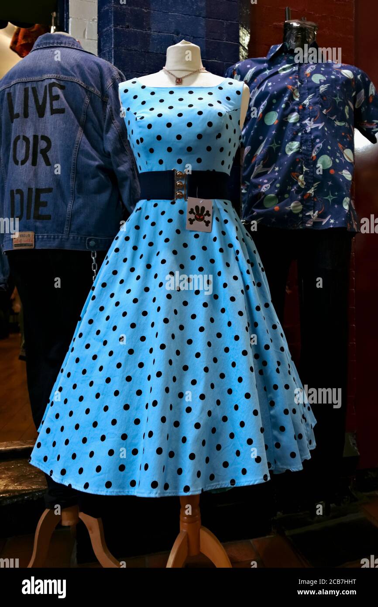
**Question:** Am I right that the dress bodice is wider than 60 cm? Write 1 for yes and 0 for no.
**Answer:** 0

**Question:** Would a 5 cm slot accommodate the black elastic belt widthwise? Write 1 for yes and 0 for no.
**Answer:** 0

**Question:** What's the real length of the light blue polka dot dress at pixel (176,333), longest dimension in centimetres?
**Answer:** About 108 cm

